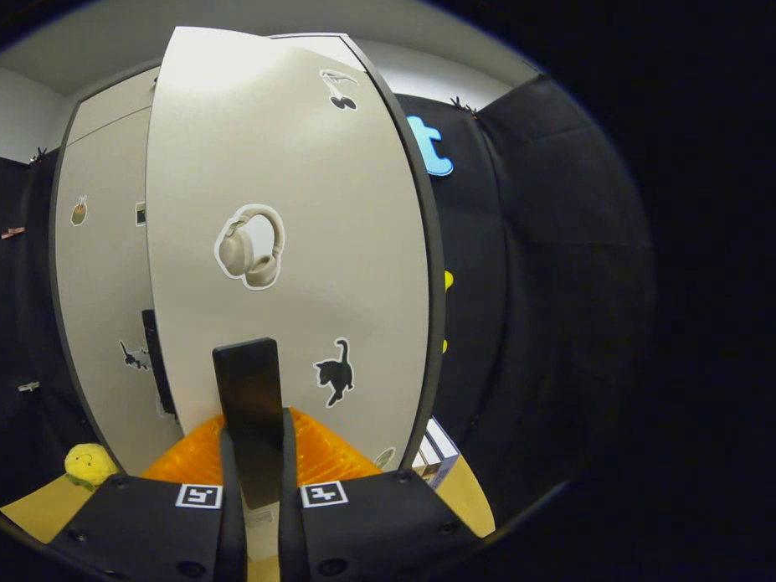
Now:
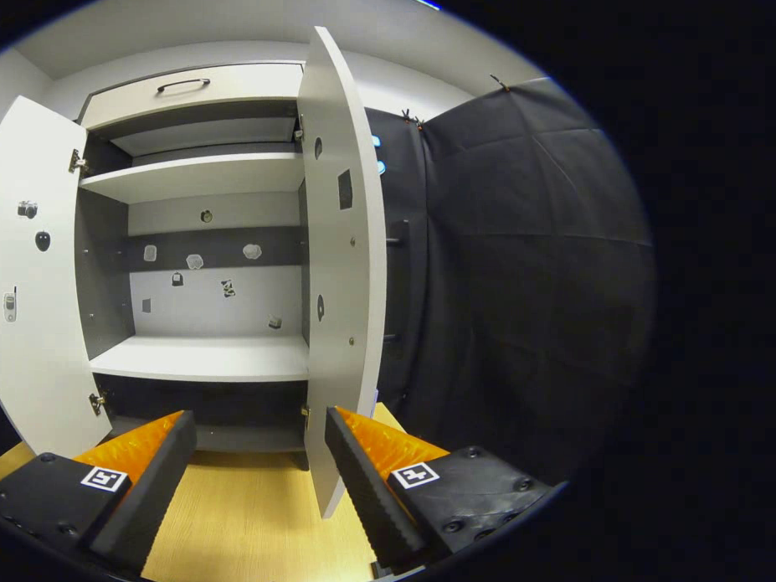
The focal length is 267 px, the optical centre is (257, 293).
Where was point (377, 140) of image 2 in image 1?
[436, 134]
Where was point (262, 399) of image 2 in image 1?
hidden
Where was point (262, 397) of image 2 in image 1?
hidden
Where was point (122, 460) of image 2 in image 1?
on the gripper
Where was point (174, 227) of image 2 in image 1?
hidden
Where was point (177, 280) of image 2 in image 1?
hidden
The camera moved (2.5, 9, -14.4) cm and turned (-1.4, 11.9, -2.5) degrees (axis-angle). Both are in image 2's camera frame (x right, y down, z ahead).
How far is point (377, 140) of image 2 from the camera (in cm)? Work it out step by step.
Match in image 1: (436, 134)
Lens distortion: too large to triangulate
Depth by eye: about 82.6 cm
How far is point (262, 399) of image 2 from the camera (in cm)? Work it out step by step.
Match in image 1: hidden, so can't triangulate
Depth by eye: about 69.2 cm
